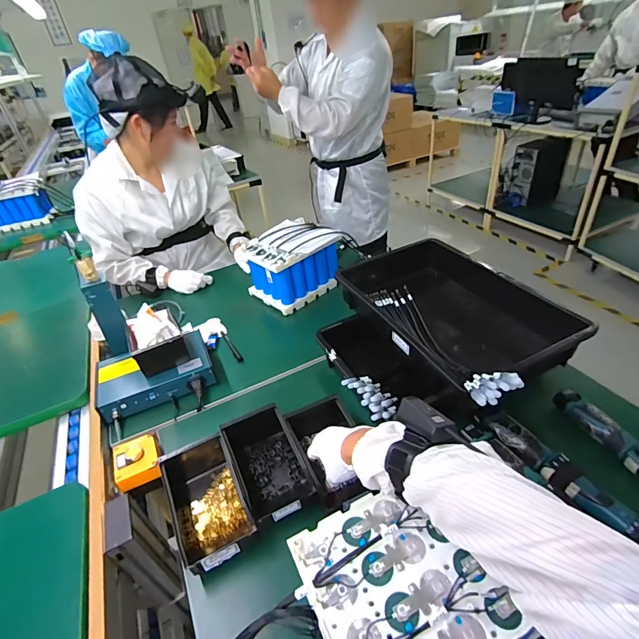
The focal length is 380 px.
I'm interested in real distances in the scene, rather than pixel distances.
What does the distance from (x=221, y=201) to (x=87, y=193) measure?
1.309 feet

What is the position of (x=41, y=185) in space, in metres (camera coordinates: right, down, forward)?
(-1.214, -0.583, 1.654)

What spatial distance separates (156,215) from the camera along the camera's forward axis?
1136 mm

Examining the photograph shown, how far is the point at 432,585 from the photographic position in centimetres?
37.9

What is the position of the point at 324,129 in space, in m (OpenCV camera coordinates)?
(0.015, -0.644, 1.283)

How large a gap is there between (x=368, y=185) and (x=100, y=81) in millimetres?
943

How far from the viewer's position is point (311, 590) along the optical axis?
14.99 inches

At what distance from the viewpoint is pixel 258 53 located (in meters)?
1.266

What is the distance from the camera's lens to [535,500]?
29.3 cm

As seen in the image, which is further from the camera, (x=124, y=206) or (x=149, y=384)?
(x=124, y=206)

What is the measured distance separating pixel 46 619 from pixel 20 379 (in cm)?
69.0

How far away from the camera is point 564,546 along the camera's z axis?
25.8 cm

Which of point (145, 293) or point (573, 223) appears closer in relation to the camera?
point (145, 293)

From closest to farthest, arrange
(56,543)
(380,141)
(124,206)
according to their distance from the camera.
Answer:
(56,543) → (124,206) → (380,141)

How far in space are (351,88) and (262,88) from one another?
0.961ft

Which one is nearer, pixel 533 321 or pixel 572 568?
pixel 572 568

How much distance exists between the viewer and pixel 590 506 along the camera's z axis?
528 millimetres

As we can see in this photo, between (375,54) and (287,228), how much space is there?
0.673m

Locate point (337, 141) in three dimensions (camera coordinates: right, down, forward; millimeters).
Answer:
(65, -653, 1388)

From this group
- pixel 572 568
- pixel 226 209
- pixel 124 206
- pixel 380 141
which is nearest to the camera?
pixel 572 568

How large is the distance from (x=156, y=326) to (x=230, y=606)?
1.789ft

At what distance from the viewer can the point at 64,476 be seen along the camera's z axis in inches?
26.32

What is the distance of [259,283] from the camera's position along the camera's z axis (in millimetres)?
1058
